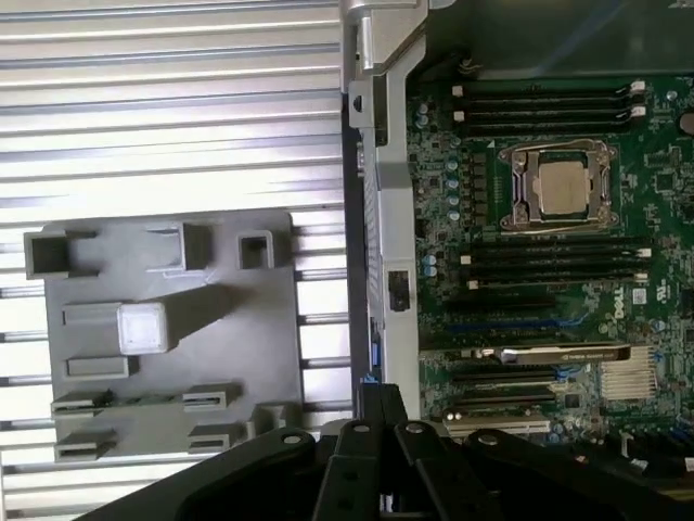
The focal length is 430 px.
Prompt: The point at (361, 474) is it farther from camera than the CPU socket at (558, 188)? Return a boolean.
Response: false

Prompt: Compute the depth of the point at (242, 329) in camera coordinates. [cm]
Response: about 37.3 centimetres

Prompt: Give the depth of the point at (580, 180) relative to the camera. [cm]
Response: about 35.2 centimetres

